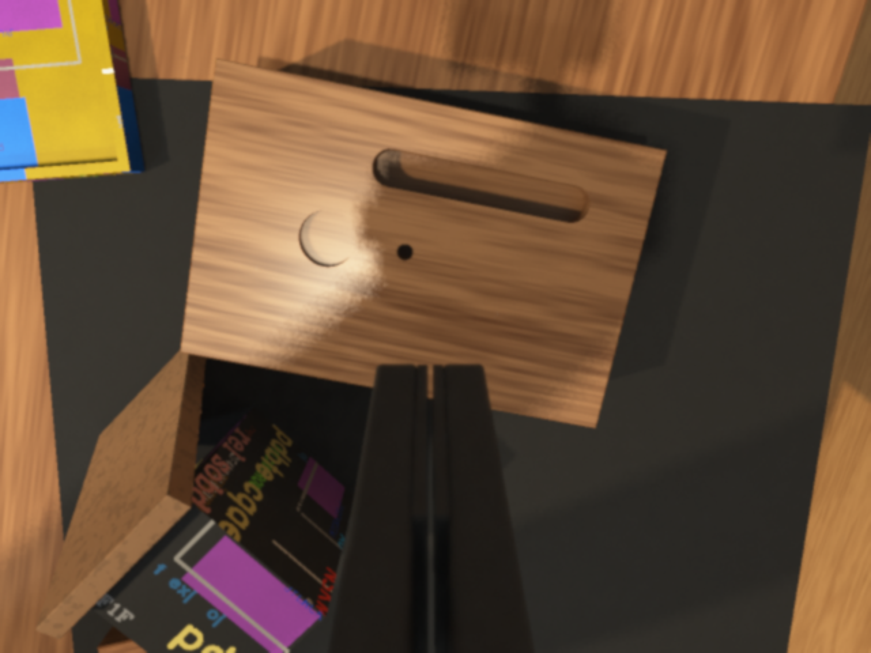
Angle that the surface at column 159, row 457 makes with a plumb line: 20 degrees
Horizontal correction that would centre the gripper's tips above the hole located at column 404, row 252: 0.7 inches
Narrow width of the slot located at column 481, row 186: 0.6 inches
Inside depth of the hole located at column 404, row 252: 0.5 inches
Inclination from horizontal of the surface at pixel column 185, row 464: 90 degrees
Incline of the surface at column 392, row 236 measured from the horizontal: 0 degrees
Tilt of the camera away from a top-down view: 12 degrees
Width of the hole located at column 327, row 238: 0.9 inches
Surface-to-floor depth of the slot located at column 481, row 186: 0.5 inches
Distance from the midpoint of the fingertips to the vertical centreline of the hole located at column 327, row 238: 1.8 inches
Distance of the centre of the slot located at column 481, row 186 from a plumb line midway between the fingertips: 1.8 inches
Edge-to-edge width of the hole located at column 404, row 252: 0.3 inches
